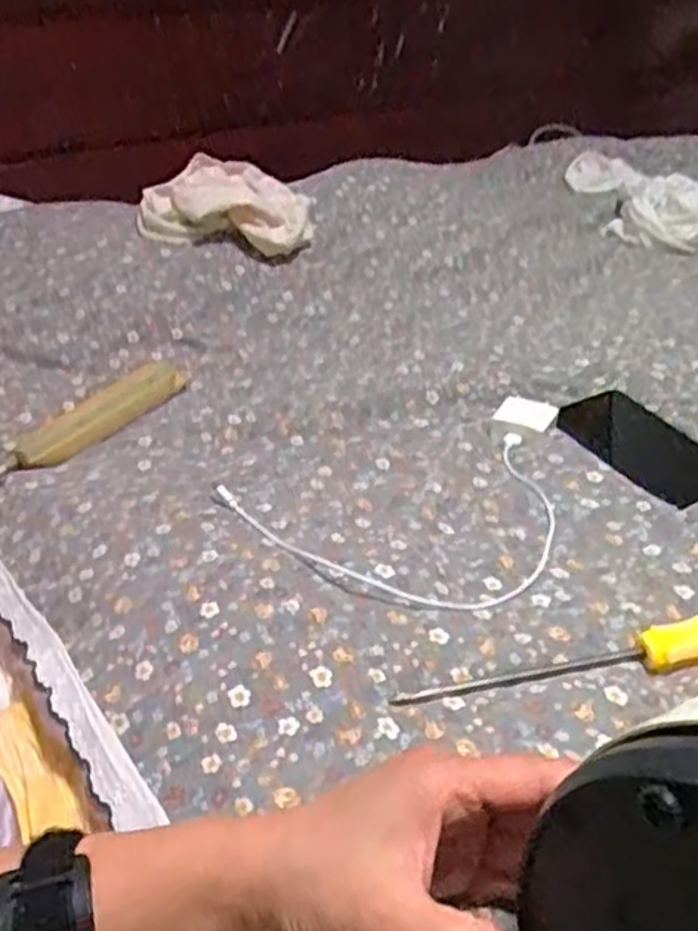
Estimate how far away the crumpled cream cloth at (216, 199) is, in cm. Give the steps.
Edge pixels: (140, 200), (315, 227)
Physical size ~ 20.9 cm
Size in the image = sqrt((315 - 140)**2 + (227 - 200)**2) = 177 px
Focal length ~ 860 px
Depth = focal length * physical size / size in the image = 860 * 20.9 / 177 = 101.5 cm
